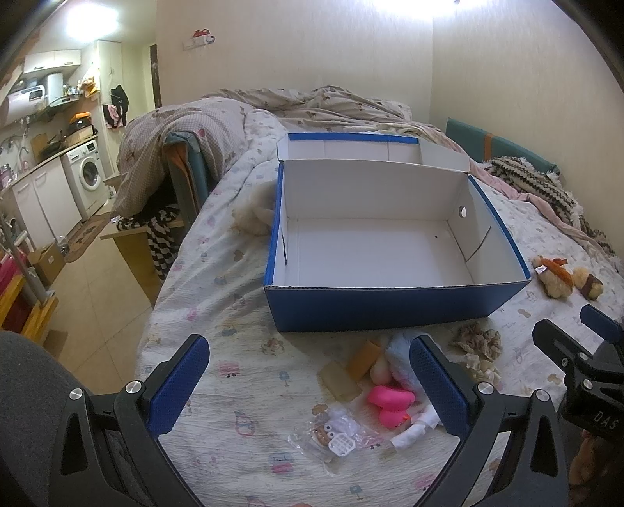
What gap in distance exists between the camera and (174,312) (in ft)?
0.986

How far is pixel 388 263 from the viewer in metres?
0.373

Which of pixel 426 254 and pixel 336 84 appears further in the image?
pixel 336 84

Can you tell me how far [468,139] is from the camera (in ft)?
3.711

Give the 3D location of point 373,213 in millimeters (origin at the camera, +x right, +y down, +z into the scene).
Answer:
(119, -97, 428)

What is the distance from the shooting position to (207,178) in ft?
1.911

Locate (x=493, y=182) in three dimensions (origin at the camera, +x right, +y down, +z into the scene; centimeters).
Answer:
(81.7, -36.9, 79.1)

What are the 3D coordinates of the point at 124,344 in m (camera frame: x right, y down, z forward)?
(-0.817, 0.348, 0.786)

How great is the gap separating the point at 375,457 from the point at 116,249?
1.839 m

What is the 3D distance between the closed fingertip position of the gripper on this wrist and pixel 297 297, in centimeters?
9.8

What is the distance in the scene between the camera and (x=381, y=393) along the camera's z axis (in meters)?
0.205

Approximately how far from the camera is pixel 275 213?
0.278 metres

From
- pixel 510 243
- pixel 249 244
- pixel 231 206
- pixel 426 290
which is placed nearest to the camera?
pixel 426 290

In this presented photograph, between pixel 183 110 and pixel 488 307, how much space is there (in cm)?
94.6

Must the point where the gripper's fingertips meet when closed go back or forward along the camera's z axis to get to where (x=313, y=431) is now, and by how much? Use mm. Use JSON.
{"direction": "forward", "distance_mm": 68}

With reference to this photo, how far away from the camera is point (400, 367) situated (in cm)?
21.6

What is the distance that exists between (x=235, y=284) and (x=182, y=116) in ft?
1.815

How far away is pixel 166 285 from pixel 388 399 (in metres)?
0.355

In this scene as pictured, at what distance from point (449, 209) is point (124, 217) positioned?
87.3 centimetres

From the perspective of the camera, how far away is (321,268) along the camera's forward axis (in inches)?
14.64

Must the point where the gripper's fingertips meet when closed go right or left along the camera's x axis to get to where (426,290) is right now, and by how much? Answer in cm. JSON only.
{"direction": "right", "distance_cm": 11.4}

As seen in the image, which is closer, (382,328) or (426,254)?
(382,328)

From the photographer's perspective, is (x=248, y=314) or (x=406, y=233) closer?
(x=248, y=314)

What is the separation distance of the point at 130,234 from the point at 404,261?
2.708 ft

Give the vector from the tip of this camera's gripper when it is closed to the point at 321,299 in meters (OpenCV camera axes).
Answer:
(0.011, -0.003, 0.097)

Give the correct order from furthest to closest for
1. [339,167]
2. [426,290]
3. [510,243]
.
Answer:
[339,167]
[510,243]
[426,290]

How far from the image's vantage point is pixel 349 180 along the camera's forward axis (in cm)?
37.3
